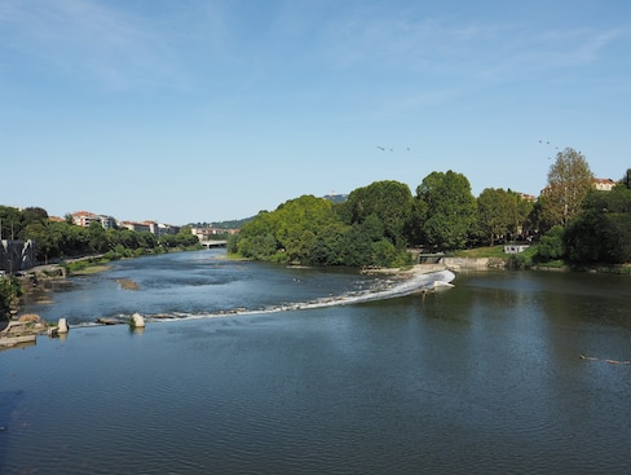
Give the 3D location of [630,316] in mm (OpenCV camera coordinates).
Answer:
(21789, 5475, 38700)

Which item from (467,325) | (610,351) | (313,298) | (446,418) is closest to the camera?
(446,418)

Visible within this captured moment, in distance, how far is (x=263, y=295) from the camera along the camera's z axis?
2096 inches

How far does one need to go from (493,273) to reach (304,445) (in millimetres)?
66655

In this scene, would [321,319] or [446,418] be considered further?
[321,319]

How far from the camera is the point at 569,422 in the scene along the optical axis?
18003 mm

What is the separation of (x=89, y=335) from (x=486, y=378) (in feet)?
72.9

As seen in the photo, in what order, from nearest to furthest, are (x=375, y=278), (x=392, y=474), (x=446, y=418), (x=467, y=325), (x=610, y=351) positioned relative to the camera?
(x=392, y=474) < (x=446, y=418) < (x=610, y=351) < (x=467, y=325) < (x=375, y=278)

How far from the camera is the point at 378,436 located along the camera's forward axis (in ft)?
54.7

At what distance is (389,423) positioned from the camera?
58.3 feet

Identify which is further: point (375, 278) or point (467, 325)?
point (375, 278)

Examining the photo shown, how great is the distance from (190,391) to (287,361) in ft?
19.3

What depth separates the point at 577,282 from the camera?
62779 millimetres

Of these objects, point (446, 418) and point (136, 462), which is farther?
point (446, 418)

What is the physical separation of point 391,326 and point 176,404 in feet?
61.7

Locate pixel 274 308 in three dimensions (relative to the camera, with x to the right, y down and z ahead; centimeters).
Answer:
(-321, 564, 4452)

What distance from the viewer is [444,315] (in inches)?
1608

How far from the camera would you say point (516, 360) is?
26461mm

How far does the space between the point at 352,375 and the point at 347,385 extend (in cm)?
145

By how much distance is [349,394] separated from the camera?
2093 centimetres

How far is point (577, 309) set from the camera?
42.4m

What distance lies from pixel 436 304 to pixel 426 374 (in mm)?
23376

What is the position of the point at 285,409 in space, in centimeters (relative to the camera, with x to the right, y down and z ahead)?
(-103, 586, 1913)
